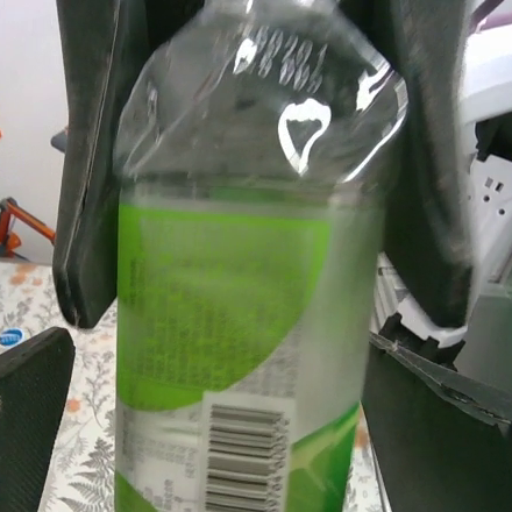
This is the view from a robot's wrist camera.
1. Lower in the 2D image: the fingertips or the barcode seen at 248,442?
The barcode seen at 248,442
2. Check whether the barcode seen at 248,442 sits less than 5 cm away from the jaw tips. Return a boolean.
False
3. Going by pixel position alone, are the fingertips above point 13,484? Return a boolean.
True
